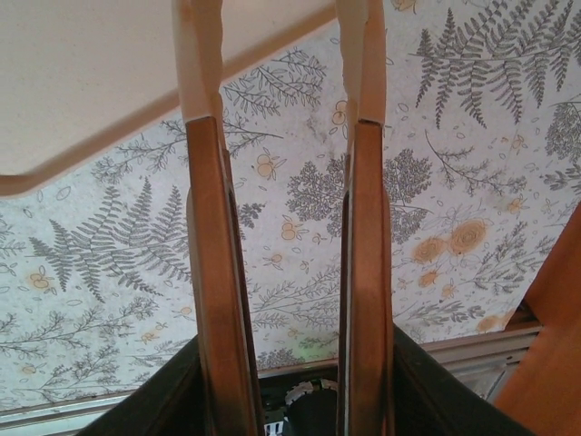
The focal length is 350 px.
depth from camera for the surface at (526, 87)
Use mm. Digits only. 263
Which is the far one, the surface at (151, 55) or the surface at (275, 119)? surface at (275, 119)
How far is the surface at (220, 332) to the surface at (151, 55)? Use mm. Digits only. 174
